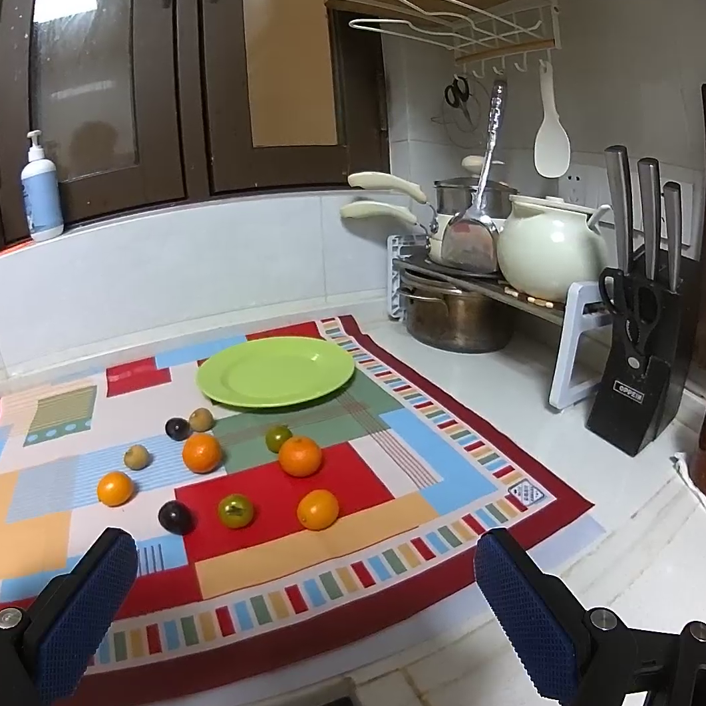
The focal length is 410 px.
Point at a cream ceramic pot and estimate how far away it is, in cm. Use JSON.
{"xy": [549, 246], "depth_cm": 39.9}
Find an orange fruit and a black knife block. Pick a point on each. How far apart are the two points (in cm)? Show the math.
Orange fruit: pixel (317, 510), depth: about 32.5 cm
Black knife block: pixel (638, 402), depth: about 35.2 cm
Offset across the image: about 37.8 cm
Depth offset = 35.2 - 32.5 = 2.7 cm
Straight-line distance = sqrt(offset across the image^2 + depth offset^2) = sqrt(37.8^2 + 2.7^2) = 37.9 cm
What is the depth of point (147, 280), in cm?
60.6
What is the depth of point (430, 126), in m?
0.623
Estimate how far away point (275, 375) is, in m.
0.581
